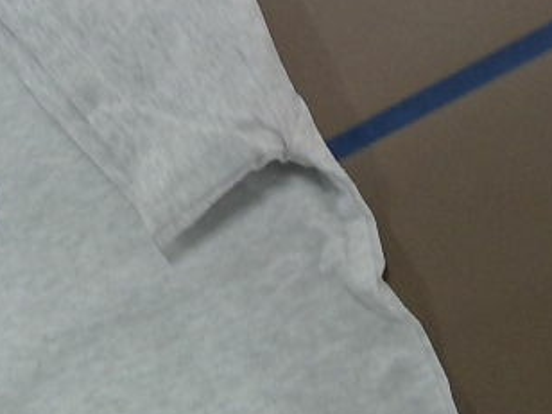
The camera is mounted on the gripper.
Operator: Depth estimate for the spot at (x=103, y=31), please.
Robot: Approximately 36.1 centimeters.
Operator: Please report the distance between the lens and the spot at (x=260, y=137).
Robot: Approximately 32.2 centimeters.
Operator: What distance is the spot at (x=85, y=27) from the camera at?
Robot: Approximately 36.3 centimeters.
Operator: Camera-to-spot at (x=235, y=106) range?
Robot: Approximately 32.7 centimeters.
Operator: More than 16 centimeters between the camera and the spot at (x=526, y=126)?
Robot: Yes.
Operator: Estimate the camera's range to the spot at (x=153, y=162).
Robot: Approximately 34.3 centimeters.
